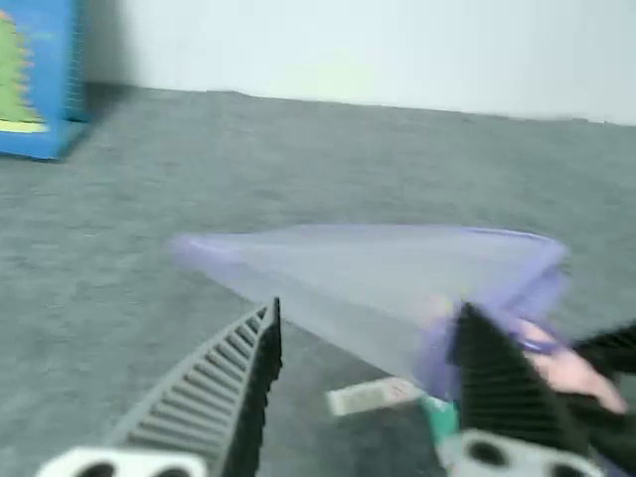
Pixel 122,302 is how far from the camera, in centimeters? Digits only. 31.6
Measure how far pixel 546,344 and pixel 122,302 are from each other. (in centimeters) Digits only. 26.8
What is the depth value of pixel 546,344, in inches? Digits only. 6.3
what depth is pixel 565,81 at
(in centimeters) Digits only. 51.2
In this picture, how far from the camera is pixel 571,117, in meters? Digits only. 0.544
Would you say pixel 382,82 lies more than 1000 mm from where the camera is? No
